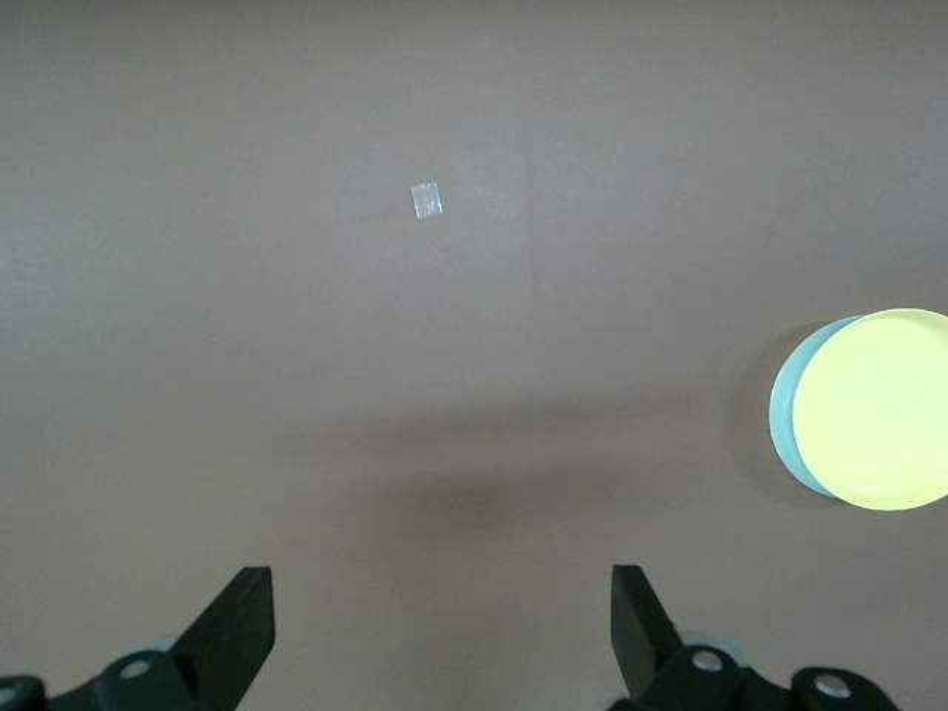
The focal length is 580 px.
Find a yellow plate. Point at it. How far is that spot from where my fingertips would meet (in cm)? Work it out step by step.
Where the fingertips would meet: at (442, 578), depth ≈ 16.4 cm
Yellow plate: at (870, 403), depth ≈ 53.1 cm
Ahead = object depth - fingertip depth = 53.1 - 16.4 = 36.7 cm
Right of the fingertips ≈ 37.6 cm
Down from the fingertips ≈ -2.3 cm
Distance = √(ahead² + right² + down²) = √(36.7² + 37.6² + (-2.3)²) = 52.6 cm
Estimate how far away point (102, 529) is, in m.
0.590
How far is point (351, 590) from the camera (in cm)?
59.1
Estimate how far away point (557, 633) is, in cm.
59.1
